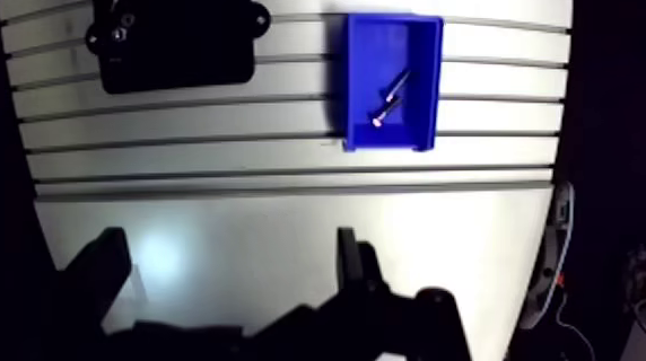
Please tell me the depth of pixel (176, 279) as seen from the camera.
63.0 centimeters
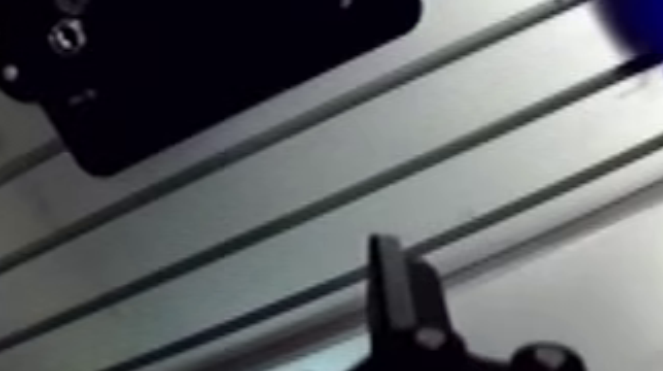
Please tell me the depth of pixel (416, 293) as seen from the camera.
14.8 centimeters
